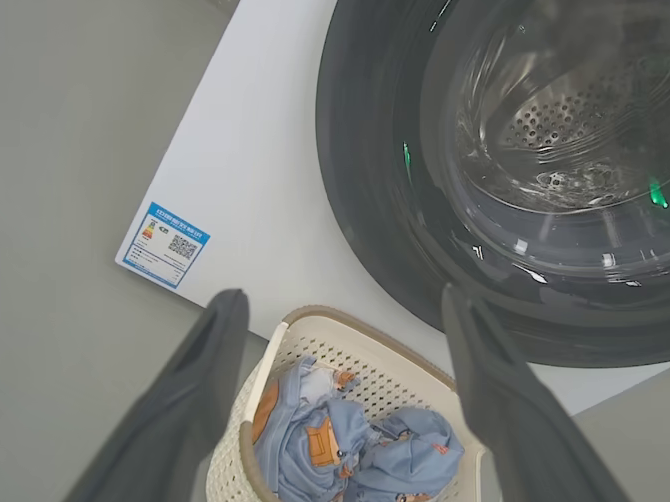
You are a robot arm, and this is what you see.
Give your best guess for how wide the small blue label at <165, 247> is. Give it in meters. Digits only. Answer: 0.065
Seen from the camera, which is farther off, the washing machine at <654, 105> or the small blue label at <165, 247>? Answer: small blue label
